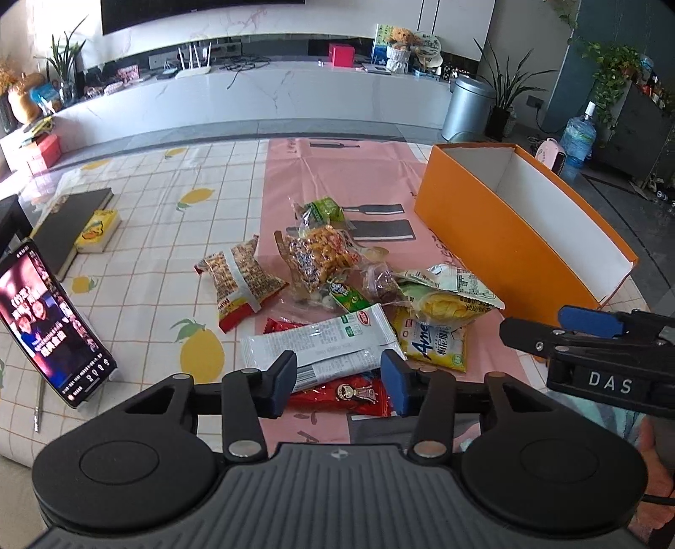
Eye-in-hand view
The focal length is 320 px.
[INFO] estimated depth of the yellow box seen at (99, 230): 35.6 cm
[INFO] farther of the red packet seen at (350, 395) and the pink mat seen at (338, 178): The pink mat
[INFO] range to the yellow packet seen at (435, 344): 30.8 cm
